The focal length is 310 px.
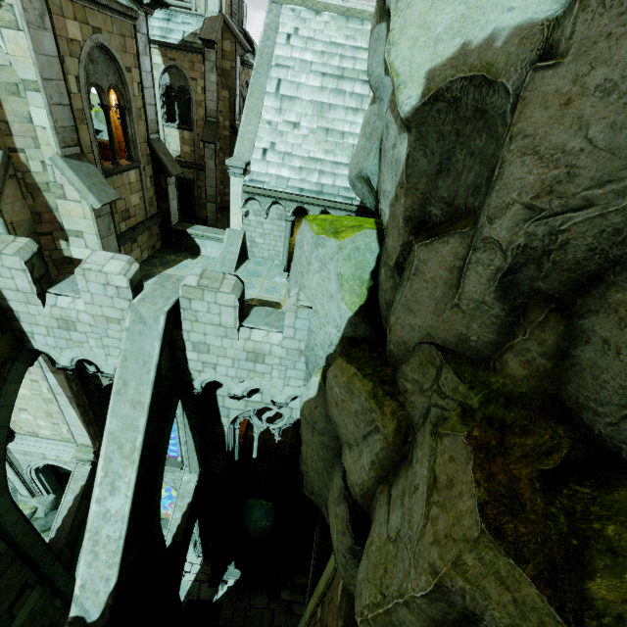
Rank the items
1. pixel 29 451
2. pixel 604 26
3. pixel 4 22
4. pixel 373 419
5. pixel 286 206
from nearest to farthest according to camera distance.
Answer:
pixel 604 26
pixel 373 419
pixel 4 22
pixel 286 206
pixel 29 451

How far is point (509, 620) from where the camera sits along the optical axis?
264 centimetres

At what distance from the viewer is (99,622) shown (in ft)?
22.3

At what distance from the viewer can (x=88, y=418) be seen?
11.7 meters

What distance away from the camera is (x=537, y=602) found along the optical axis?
256cm

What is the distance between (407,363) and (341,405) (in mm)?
1537

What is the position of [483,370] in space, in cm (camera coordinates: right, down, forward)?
(215, 72, 396)

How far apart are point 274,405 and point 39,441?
465 inches

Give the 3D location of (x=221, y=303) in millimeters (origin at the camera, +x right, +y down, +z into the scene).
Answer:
(-2078, -233, 7113)

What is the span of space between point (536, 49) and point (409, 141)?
1.46 metres

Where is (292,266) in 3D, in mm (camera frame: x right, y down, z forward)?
(-511, -1128, 7602)

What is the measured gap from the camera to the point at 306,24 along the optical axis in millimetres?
12781

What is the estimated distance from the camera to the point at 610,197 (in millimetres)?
2699

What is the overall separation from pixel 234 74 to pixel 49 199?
15.2 metres

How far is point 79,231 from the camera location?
340 inches

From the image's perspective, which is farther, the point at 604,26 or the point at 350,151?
the point at 350,151

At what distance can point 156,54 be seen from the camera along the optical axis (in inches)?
691

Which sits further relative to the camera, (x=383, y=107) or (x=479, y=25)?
(x=383, y=107)

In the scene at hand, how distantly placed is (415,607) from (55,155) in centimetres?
1078

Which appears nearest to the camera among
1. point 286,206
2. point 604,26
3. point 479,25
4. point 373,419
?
point 604,26

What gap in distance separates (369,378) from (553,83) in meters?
4.19

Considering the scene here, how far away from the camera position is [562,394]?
3391mm
